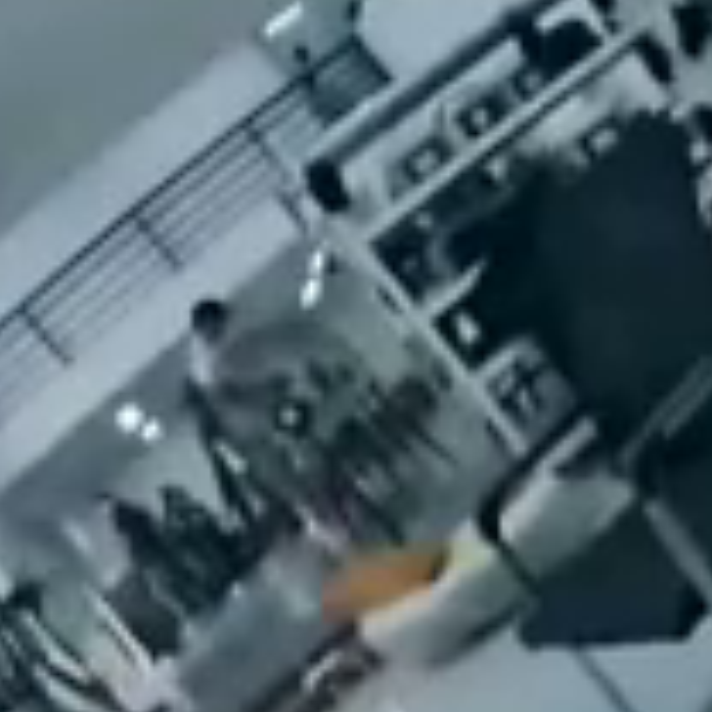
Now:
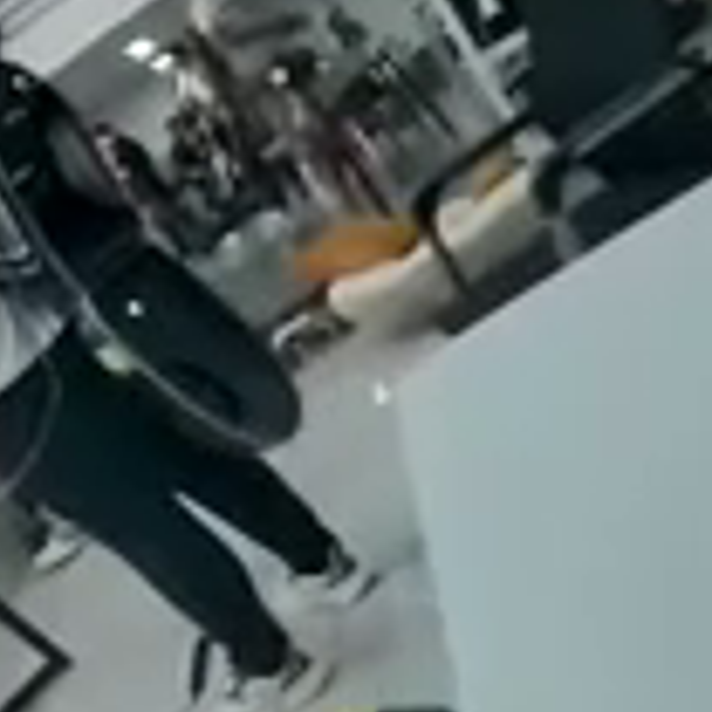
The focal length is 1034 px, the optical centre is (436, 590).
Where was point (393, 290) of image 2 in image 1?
[426, 618]
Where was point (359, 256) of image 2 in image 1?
[384, 588]
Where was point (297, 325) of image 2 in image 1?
[328, 664]
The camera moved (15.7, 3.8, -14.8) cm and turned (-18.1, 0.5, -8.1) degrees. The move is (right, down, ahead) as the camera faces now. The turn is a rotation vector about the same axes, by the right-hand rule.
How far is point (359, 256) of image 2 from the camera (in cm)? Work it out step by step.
Match in image 1: (384, 588)
Lens distortion: too large to triangulate
Depth ~ 375.4 cm
